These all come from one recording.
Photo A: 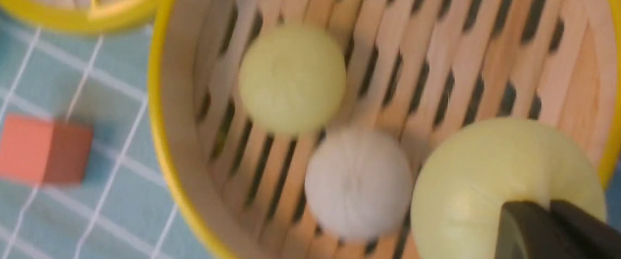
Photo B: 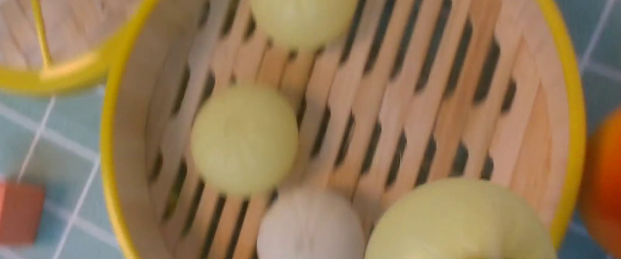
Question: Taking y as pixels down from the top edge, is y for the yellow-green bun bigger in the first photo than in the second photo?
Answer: No

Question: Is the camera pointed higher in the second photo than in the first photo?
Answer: Yes

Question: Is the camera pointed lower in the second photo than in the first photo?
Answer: No

